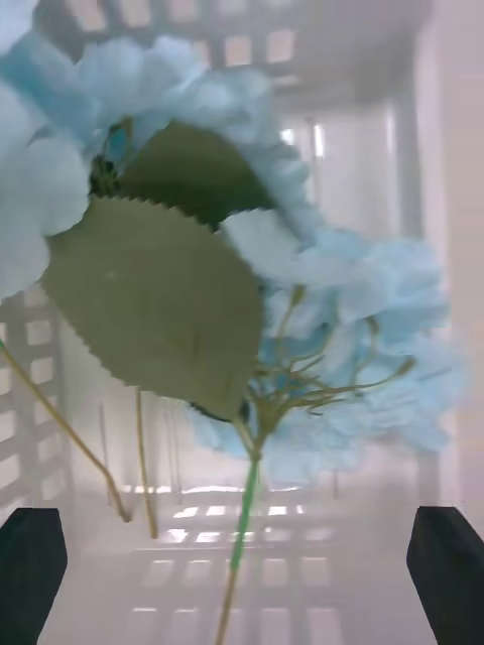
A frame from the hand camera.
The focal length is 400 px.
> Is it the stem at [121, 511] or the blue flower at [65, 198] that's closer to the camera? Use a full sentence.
In the depth comparison of the stem at [121, 511] and the blue flower at [65, 198], the closer one is the blue flower.
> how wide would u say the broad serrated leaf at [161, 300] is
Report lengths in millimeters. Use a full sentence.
The physical width of the broad serrated leaf at [161, 300] comes out to 85 millimeters.
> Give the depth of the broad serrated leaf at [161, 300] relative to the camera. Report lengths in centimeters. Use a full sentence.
The camera is separated from the broad serrated leaf at [161, 300] by 16 centimeters.
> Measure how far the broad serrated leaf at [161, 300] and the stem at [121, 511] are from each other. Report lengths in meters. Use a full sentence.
Taking depth into account, the broad serrated leaf at [161, 300] and the stem at [121, 511] are 0.19 meters apart.
